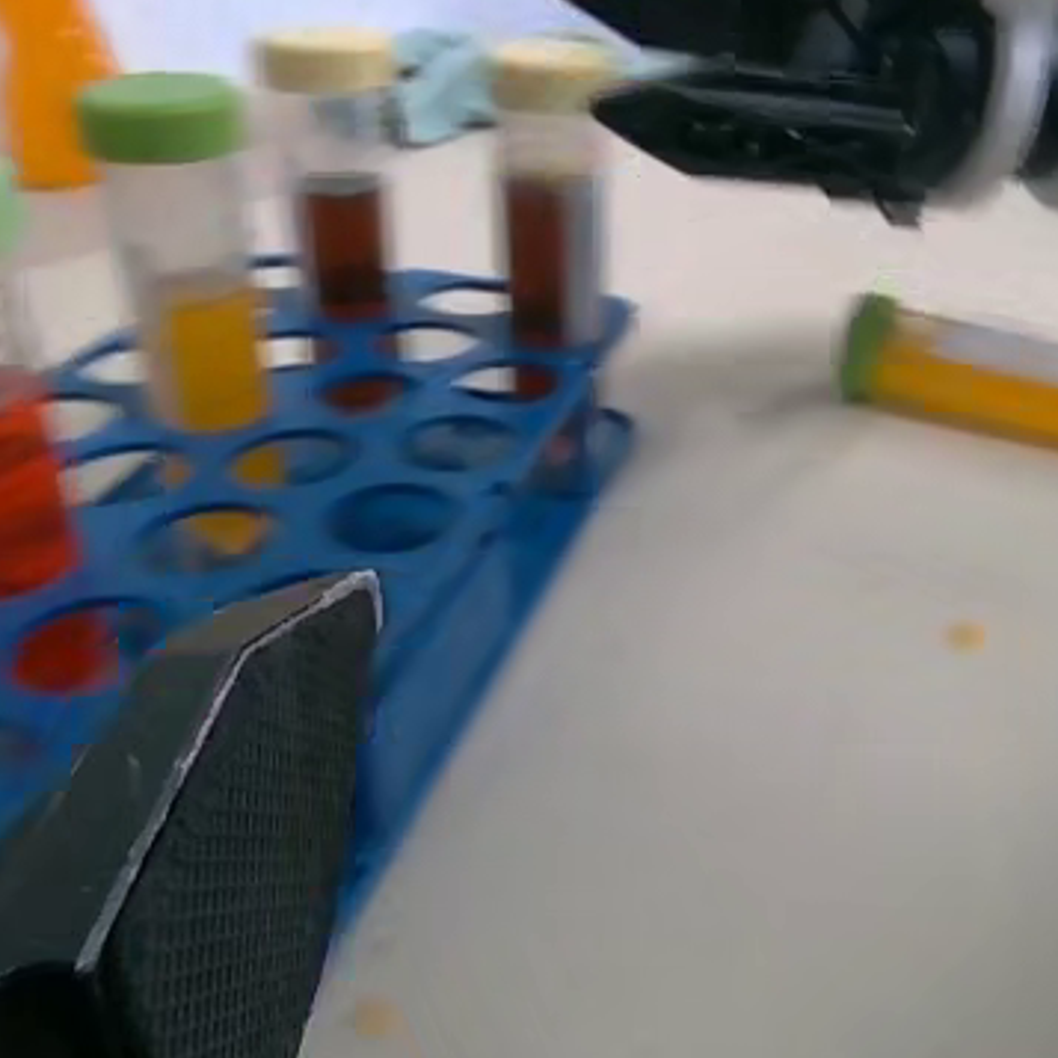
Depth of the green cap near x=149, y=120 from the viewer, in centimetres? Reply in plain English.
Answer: From the viewpoint of this photo, the green cap near x=149, y=120 is 22.9 centimetres away.
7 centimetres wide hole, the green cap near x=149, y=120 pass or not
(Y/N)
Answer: Y
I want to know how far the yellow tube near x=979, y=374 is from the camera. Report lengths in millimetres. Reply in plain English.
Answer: The range from the camera to the yellow tube near x=979, y=374 is 365 millimetres.
